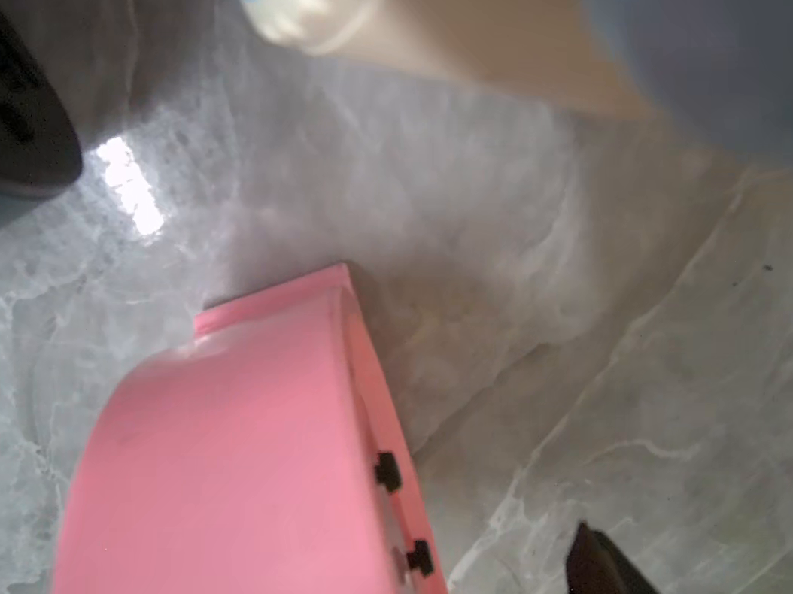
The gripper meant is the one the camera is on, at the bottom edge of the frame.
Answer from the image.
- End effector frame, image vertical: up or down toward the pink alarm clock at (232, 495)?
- up
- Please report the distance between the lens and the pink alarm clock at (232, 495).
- 7.2 centimeters
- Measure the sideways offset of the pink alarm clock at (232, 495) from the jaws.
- left: 2.0 centimeters
